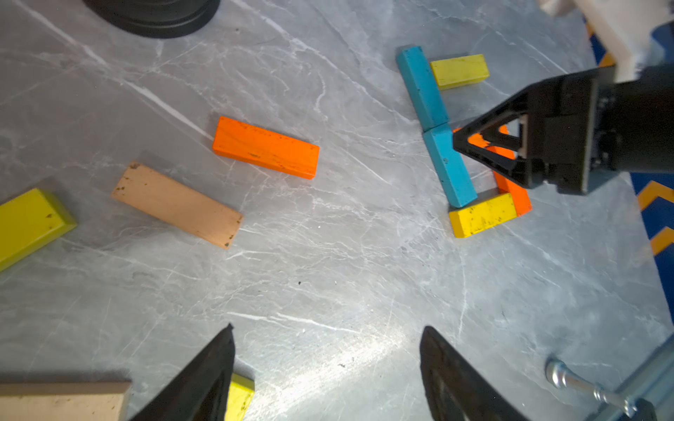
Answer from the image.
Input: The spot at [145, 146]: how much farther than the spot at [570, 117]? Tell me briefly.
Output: 5.5 cm.
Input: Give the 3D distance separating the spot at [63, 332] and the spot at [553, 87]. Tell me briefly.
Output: Straight line: 35.4 cm.
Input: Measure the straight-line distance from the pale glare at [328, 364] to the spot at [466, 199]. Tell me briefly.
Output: Around 22.0 cm, point to point.
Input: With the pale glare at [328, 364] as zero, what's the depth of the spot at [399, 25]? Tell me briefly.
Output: Around 7.3 cm deeper.
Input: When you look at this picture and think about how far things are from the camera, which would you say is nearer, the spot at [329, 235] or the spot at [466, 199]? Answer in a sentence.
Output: The spot at [329, 235] is closest.
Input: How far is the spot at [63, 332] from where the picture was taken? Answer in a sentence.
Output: The depth is 16.3 cm.
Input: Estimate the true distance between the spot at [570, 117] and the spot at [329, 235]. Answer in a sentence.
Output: It's about 18.5 cm.
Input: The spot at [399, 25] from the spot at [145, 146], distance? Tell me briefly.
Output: Around 30.2 cm, point to point.
